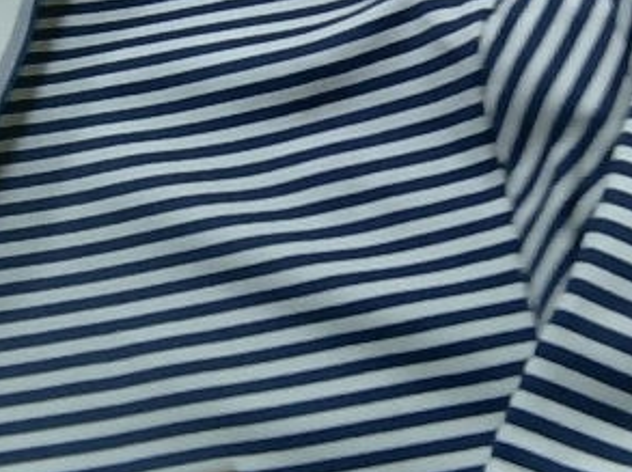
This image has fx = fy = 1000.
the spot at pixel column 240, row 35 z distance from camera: 22.9 centimetres
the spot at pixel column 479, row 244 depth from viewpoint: 20.5 centimetres
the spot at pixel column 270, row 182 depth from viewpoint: 22.2 centimetres
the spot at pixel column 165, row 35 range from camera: 23.5 centimetres
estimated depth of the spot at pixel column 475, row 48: 20.6 centimetres
